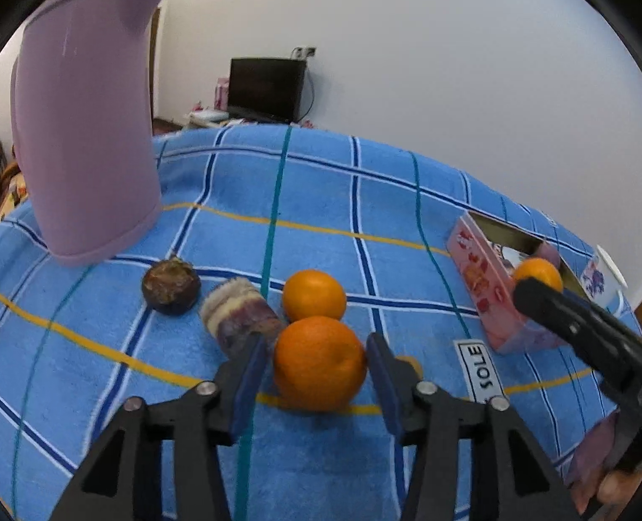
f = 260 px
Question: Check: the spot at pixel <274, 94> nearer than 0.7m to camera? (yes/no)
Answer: No.

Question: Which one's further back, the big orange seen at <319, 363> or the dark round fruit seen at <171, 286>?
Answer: dark round fruit

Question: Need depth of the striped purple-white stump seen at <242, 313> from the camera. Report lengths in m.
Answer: 0.119

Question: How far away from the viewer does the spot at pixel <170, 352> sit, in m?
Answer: 0.122

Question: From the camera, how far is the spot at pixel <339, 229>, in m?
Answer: 0.243

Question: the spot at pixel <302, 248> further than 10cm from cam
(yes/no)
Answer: Yes.

